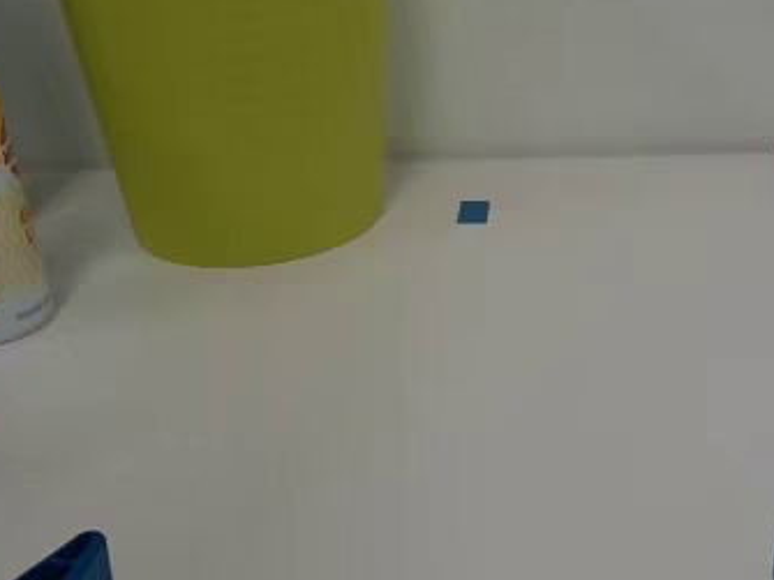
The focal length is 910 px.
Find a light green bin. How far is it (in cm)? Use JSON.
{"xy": [216, 28], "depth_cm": 44.3}
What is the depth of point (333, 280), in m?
0.493
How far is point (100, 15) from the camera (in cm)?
45.0
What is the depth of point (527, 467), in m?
0.344
